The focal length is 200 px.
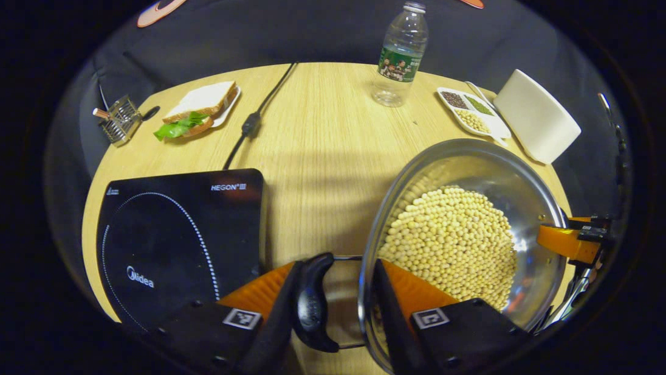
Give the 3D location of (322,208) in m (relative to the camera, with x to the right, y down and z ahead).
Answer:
(-0.010, 0.023, 0.186)

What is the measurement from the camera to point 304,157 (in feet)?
0.717

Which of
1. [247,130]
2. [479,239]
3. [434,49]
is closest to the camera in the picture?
[479,239]

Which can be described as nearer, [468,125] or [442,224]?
[442,224]

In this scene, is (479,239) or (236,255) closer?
(236,255)

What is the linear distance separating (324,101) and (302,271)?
10.72 inches

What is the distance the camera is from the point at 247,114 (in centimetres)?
26.3

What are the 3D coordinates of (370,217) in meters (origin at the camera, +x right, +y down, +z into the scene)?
(0.037, 0.032, 0.183)

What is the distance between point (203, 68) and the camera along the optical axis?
0.366m

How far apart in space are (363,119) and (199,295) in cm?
29.2

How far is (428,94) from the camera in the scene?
1.029ft

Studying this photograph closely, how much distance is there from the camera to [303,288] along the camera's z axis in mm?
110

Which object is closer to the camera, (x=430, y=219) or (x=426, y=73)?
(x=430, y=219)

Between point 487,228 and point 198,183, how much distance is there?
0.977ft

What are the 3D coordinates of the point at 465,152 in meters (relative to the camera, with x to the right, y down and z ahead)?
(0.126, -0.037, 0.151)

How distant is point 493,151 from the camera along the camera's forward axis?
0.483ft

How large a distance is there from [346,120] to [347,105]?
4.3 centimetres

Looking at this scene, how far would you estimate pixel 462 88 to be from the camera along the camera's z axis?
36.5cm

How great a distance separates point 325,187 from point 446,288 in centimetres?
16.5

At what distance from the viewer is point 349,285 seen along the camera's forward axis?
149mm

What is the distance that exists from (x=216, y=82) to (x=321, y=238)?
478 mm

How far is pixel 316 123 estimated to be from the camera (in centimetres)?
25.1

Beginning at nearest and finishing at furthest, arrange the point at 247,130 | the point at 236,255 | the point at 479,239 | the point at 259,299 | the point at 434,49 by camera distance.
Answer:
1. the point at 259,299
2. the point at 236,255
3. the point at 479,239
4. the point at 247,130
5. the point at 434,49
